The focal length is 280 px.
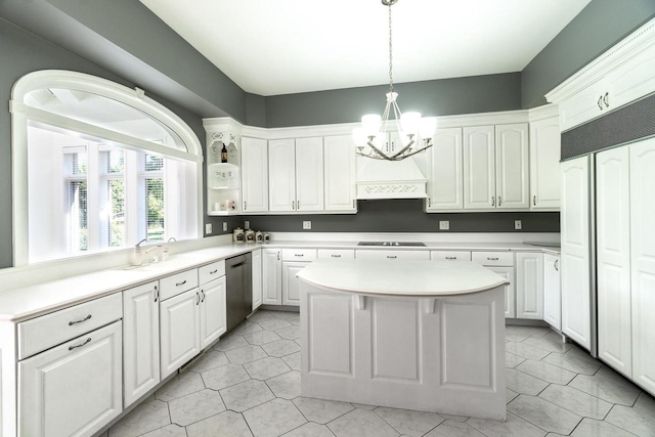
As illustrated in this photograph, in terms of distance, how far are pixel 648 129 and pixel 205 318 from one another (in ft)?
11.7

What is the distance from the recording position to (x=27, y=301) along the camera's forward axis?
1.41m

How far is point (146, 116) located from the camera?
9.07ft

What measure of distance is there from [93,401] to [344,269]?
162 centimetres

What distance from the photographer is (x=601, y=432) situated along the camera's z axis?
165 cm

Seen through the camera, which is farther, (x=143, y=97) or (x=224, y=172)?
(x=224, y=172)

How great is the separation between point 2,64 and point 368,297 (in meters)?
2.58

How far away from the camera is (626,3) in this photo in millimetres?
1890

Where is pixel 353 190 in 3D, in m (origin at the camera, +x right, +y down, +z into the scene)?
(0.34, -0.36, 3.69)

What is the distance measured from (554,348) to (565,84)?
2.42 meters

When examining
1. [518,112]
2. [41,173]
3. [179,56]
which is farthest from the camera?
[518,112]

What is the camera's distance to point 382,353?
72.6 inches

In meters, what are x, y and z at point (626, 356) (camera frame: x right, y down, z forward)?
(2.11, 0.97, 2.00)

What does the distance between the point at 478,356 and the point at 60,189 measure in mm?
3196

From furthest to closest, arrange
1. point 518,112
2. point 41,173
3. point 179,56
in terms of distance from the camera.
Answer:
point 518,112, point 179,56, point 41,173

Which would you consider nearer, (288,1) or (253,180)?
(288,1)

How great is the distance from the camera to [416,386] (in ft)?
5.96

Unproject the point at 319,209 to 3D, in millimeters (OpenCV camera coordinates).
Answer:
(-103, -123, 3795)

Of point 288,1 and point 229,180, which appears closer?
point 288,1

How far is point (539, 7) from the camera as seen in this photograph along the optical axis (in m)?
2.28

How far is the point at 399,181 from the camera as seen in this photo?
341 cm

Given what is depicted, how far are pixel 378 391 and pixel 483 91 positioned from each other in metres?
3.55

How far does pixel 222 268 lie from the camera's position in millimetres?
2850
